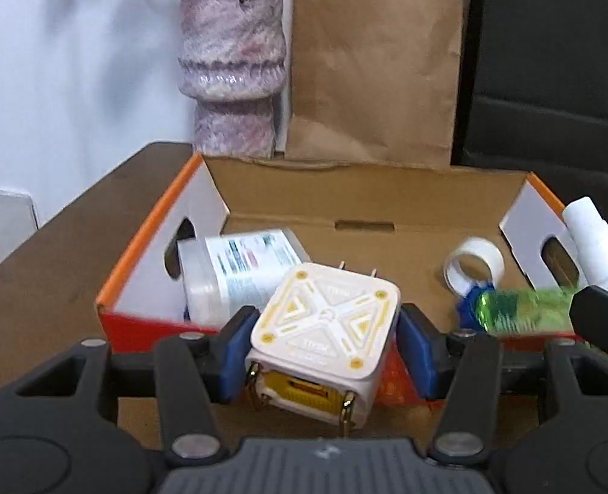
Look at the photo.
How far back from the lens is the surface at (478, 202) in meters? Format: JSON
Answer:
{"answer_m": 0.425}
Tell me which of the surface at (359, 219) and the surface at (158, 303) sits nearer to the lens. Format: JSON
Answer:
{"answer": "surface at (158, 303)"}
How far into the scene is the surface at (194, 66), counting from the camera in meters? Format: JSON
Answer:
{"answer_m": 0.474}
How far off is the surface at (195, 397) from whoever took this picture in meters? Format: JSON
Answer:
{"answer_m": 0.078}
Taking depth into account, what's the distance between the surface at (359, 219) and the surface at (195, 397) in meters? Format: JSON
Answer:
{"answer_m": 0.379}
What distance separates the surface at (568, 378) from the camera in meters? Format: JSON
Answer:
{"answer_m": 0.076}
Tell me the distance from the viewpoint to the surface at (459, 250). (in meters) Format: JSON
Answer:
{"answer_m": 0.340}
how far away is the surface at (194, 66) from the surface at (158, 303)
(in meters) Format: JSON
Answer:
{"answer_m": 0.306}
